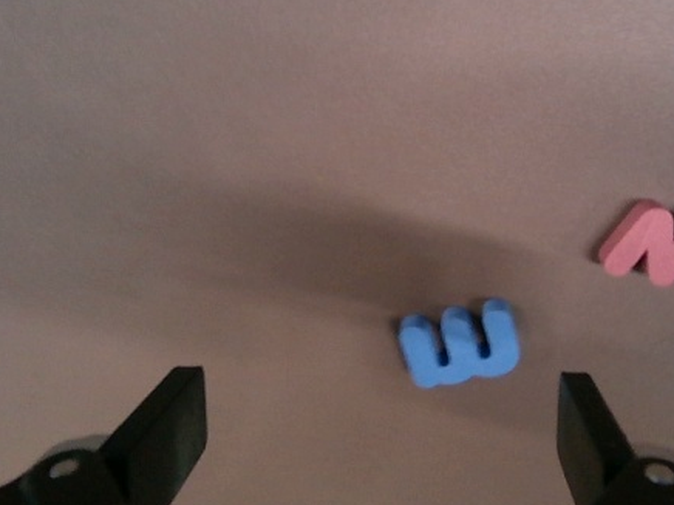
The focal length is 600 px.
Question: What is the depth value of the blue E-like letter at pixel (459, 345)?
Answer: About 7.6 in.

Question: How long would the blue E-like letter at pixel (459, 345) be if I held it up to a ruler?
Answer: About 1.5 in.

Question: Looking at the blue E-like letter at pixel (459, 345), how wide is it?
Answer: About 1.0 in.

